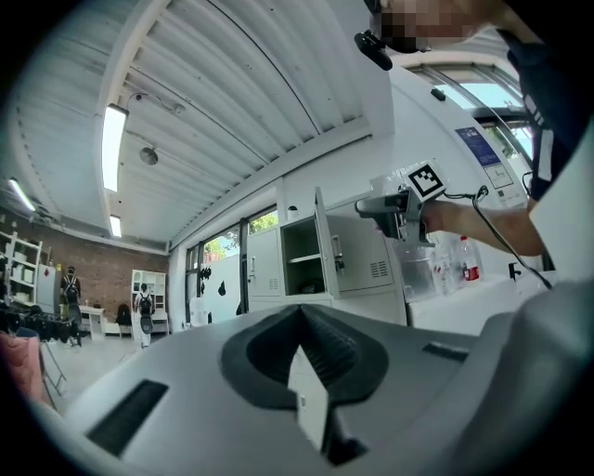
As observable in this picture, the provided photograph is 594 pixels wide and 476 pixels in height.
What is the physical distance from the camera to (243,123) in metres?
1.07

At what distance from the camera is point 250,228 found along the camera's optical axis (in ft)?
7.37

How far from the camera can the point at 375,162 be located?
107.4 cm

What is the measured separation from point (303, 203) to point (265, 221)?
0.88 m

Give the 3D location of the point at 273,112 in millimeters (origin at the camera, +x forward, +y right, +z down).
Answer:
(1033, -222, -1167)

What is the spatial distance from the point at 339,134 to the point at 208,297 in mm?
3487

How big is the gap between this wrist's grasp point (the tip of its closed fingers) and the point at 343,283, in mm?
558

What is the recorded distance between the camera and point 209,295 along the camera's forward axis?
8.215ft

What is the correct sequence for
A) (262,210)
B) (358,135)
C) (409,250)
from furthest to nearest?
(262,210) > (358,135) > (409,250)

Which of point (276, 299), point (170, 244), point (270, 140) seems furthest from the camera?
point (170, 244)

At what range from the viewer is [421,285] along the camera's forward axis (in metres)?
0.48

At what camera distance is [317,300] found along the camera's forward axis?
0.65m

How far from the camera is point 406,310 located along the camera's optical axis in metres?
0.46

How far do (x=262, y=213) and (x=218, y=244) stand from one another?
4.369ft

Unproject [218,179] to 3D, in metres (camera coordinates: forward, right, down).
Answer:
(1.739, -1.110, -0.827)

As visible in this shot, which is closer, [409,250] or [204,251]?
[409,250]

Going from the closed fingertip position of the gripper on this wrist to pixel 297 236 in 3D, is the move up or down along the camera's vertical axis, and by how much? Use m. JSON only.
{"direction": "up", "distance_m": 0.066}

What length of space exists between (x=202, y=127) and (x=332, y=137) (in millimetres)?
1301

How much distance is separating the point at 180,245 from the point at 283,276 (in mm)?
4006

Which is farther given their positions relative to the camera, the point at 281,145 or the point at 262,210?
the point at 262,210

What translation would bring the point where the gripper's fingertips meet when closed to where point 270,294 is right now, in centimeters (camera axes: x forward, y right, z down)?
(69.3, -16.9, 28.4)

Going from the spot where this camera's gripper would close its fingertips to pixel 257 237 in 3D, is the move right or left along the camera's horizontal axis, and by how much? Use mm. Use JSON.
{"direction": "left", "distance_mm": 289}

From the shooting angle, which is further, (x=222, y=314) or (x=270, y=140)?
(x=222, y=314)

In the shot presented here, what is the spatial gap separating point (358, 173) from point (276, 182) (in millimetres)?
953

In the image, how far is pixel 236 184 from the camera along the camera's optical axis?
190.3cm

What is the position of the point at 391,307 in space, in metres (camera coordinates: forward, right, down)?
(0.477, 0.386, 0.283)

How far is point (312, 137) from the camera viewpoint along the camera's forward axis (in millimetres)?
1337
